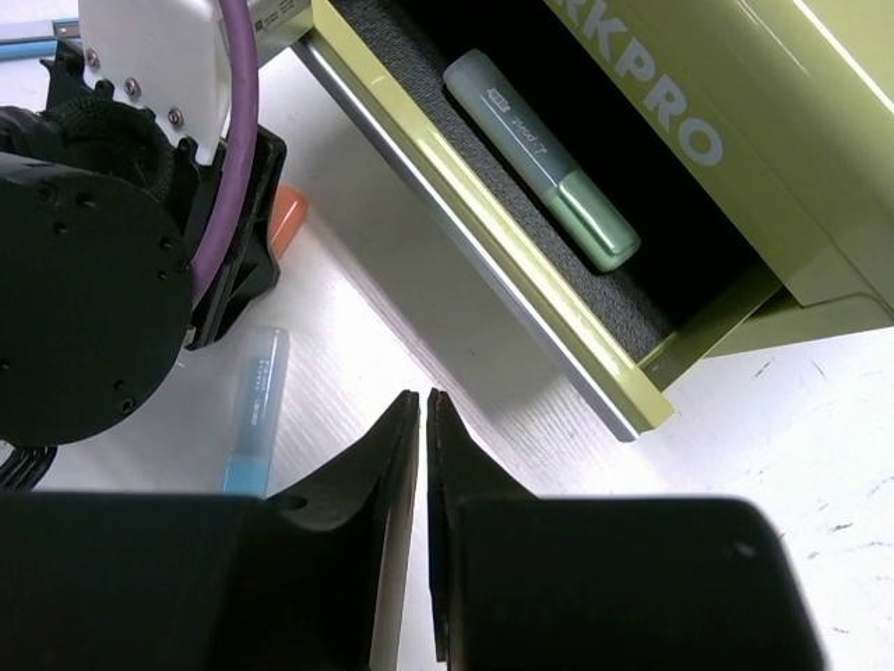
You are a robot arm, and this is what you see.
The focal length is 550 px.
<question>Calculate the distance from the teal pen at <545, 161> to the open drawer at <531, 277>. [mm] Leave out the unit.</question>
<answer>77</answer>
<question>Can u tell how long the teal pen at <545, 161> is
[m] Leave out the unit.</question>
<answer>0.118</answer>
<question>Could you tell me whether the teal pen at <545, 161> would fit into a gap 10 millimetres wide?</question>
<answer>No</answer>
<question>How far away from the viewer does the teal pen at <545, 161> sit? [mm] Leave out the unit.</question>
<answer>240</answer>
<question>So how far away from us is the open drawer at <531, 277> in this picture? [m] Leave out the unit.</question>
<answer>0.191</answer>
